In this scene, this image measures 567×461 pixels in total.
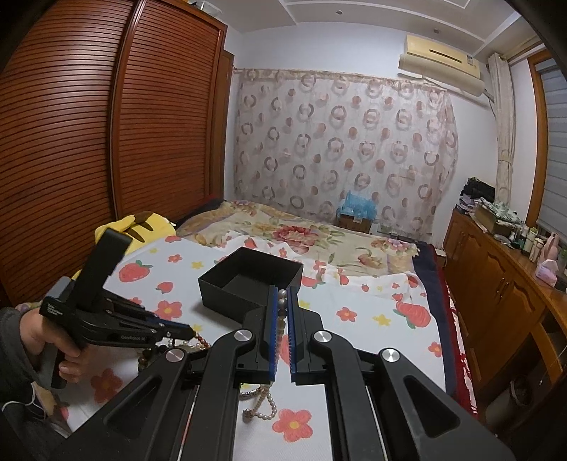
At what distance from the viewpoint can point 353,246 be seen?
1233 mm

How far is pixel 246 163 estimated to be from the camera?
231.2cm

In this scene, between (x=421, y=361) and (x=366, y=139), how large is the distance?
2.006m

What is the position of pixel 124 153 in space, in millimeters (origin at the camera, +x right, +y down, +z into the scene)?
(-724, -392, 750)

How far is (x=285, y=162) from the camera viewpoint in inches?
84.80

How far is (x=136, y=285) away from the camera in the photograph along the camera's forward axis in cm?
35.5

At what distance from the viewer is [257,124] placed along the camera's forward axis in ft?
6.864

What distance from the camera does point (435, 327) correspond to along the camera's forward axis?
11.96 inches

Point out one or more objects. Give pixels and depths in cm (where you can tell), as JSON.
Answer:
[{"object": "wooden cabinet", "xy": [496, 294]}, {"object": "wooden wardrobe", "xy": [106, 124]}, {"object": "floral quilt", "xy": [301, 231], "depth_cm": 136.6}, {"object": "yellow plush", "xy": [141, 227], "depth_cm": 72.1}, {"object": "pearl necklace", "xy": [282, 301]}]

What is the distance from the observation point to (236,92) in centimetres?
201.4

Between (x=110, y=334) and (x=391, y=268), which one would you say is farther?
(x=391, y=268)

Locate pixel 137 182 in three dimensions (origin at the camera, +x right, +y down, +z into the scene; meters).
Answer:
(-0.713, -0.278, 0.877)

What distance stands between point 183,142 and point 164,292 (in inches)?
41.83

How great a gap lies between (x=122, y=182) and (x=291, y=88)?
183.5 centimetres

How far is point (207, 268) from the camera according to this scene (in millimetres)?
440

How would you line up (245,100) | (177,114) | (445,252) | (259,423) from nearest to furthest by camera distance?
(259,423), (177,114), (445,252), (245,100)

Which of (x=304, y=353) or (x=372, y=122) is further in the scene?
(x=372, y=122)

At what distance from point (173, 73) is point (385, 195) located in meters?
1.989
